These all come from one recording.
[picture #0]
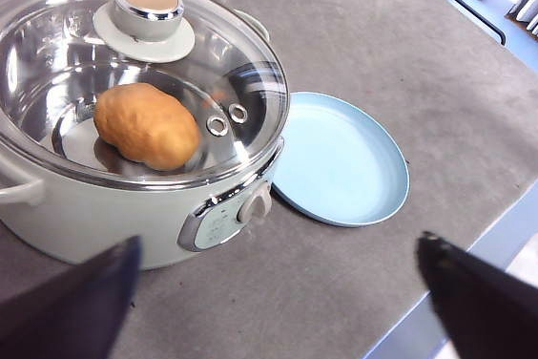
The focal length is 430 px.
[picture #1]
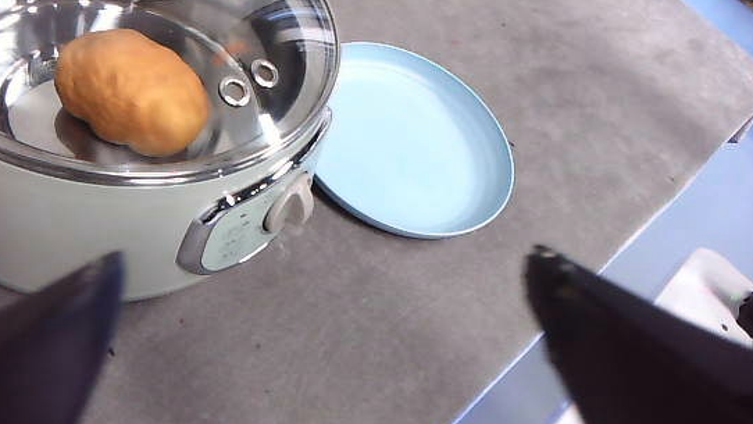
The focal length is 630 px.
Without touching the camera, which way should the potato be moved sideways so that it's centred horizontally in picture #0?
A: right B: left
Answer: A
